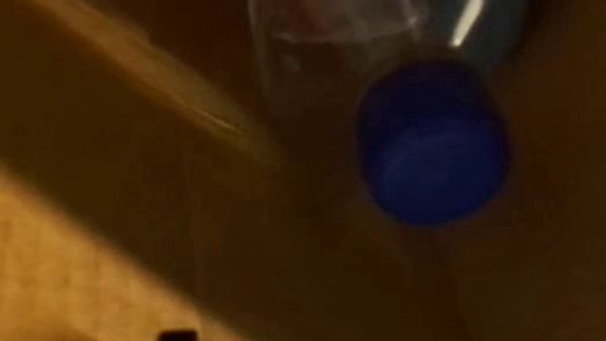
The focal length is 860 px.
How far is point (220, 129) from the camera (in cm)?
20.3
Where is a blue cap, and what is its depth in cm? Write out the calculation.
Pixel: (433, 140)
Edges: (400, 68), (460, 217)
Size in pixels = sqrt((460 - 400)**2 + (217 - 68)**2) = 161 px
True size ~ 3.6 cm
Depth = focal length * true size / size in pixels = 860 * 3.6 / 161 = 19.2 cm
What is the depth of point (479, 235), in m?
0.213
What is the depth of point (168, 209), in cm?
17.6
